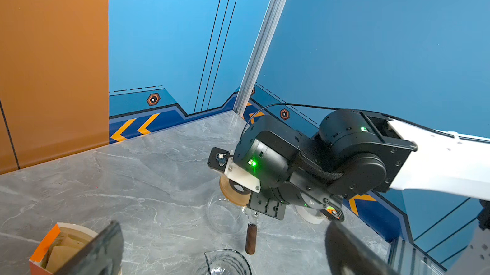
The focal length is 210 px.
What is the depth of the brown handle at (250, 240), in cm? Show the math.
Real size ≈ 6.6 cm
Edge pixels: (249, 254), (252, 223)
Size in the image = √((252 − 249)² + (254 − 223)²) = 31 px
Distance from the camera = focal length × real size / size in the image = 210 × 6.6 / 31 = 44.7 cm
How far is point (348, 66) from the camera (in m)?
0.699
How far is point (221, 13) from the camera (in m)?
0.684
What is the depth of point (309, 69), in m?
0.790
